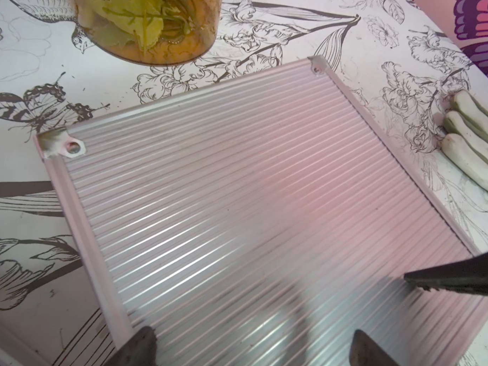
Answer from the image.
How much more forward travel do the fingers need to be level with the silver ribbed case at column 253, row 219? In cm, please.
5.0
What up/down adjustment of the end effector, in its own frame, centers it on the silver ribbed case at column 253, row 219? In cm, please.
up 2.5
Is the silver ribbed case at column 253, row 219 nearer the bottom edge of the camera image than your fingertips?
no
